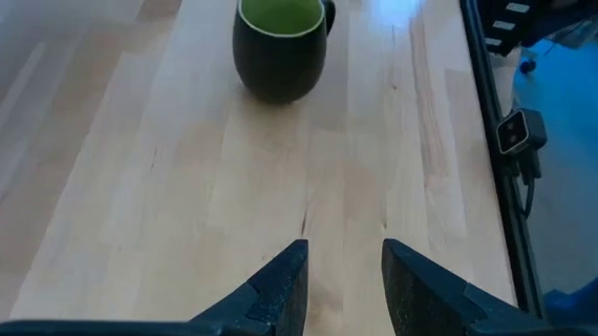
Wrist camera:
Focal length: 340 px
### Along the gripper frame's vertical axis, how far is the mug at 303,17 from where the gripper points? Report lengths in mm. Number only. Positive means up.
107

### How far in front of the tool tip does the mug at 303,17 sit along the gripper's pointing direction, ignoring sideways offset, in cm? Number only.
30.0

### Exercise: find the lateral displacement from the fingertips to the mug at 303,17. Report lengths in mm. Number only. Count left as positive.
20

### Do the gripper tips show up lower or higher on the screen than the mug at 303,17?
lower

